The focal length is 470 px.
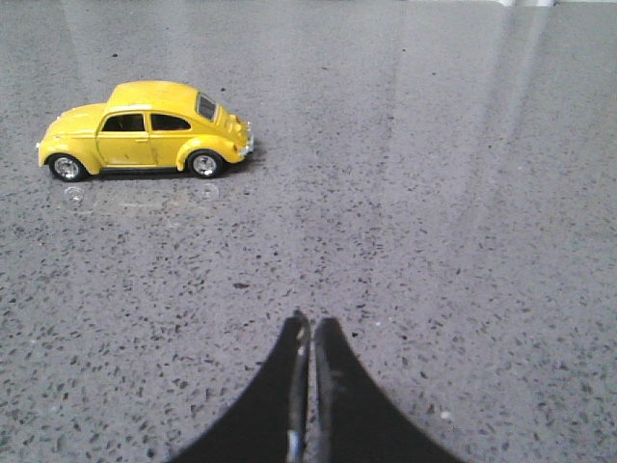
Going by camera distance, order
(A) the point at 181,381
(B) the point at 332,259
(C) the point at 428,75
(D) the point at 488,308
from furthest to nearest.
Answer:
(C) the point at 428,75 > (B) the point at 332,259 > (D) the point at 488,308 > (A) the point at 181,381

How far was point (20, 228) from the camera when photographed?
217 mm

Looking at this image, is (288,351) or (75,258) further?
(75,258)

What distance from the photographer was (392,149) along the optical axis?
0.930ft

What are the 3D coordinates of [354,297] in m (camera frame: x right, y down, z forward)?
(0.017, 0.030, 0.186)

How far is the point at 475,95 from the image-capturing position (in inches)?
13.80

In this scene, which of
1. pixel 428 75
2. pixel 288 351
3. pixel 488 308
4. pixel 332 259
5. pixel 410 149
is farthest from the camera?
pixel 428 75

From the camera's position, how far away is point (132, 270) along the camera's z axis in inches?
7.71

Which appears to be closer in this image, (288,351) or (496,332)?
(288,351)

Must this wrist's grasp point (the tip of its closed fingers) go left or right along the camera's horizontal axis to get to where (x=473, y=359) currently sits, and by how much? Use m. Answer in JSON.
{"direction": "right", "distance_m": 0.055}

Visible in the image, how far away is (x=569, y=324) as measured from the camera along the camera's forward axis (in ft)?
0.582

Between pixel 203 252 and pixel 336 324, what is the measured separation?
0.111m

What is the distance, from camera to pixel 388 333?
0.172 metres

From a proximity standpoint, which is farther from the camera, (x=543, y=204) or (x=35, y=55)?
(x=35, y=55)

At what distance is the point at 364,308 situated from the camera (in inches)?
7.15

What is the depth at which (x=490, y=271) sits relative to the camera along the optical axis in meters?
0.199

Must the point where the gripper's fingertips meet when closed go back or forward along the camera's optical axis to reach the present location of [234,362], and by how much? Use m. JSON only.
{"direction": "forward", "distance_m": 0.044}

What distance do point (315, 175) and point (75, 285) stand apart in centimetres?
12.9

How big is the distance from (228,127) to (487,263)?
14.7 centimetres

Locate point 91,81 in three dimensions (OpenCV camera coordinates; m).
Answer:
(-0.167, -0.105, 0.359)

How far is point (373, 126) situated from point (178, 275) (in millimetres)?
169

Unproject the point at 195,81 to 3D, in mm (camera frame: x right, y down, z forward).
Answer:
(-90, -107, 363)

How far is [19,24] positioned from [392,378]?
0.513 meters

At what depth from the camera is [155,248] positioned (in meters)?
0.207

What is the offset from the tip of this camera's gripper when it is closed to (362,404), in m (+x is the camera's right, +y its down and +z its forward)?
(0.007, -0.002, -0.041)

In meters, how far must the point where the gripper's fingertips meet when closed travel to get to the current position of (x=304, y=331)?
0.016

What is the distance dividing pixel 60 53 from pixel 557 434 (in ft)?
1.456
